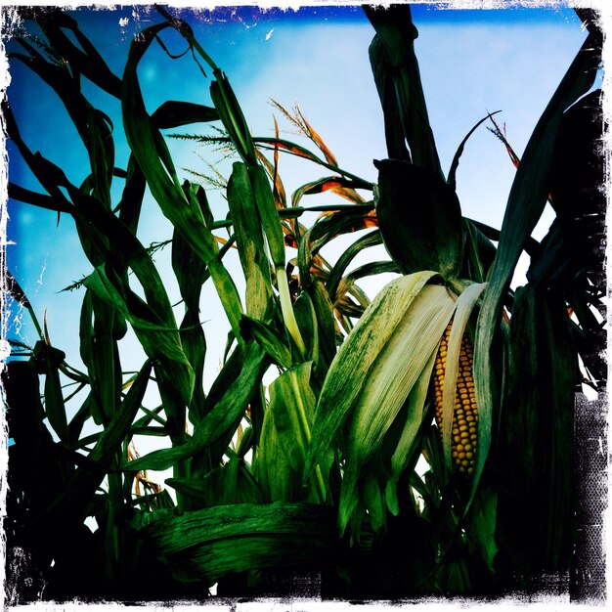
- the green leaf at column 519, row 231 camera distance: 100.0 cm
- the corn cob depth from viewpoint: 98.3 cm
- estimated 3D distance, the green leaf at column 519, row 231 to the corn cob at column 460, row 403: 20.5 cm
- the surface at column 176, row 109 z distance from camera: 124.2 cm
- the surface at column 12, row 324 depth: 115.8 cm
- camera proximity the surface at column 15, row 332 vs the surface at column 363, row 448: the surface at column 363, row 448
